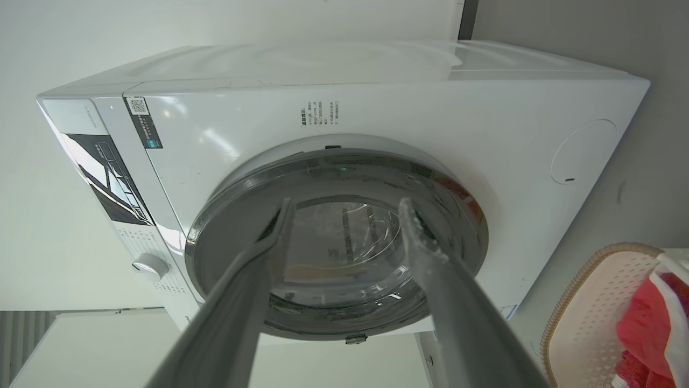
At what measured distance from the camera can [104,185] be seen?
1.231 feet

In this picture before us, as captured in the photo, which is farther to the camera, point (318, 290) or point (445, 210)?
point (318, 290)

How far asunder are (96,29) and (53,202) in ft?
2.67

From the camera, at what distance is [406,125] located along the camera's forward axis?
0.36m

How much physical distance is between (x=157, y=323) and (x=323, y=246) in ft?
5.18

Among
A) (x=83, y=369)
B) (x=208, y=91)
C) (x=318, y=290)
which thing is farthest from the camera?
(x=83, y=369)

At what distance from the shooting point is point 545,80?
1.163 ft

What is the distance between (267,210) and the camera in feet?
1.20

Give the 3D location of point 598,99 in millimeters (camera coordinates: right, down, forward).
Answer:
(380, -135, 376)

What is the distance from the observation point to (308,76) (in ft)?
1.17

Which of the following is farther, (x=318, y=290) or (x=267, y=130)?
(x=318, y=290)

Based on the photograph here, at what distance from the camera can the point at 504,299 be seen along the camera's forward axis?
2.177 ft

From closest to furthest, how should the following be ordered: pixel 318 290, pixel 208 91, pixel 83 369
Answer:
pixel 208 91 → pixel 318 290 → pixel 83 369

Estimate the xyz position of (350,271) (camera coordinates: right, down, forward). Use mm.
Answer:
(17, 173, 574)

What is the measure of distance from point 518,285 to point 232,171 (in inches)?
27.11

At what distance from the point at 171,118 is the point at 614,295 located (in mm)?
658

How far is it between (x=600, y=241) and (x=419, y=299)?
34.8cm

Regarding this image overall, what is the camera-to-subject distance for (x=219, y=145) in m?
0.35

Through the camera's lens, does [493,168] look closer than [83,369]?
Yes

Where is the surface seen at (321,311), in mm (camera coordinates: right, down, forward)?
(-48, 265, 584)

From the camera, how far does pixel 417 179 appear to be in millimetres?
346

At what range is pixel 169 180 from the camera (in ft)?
1.23

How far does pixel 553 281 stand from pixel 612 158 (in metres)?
0.29
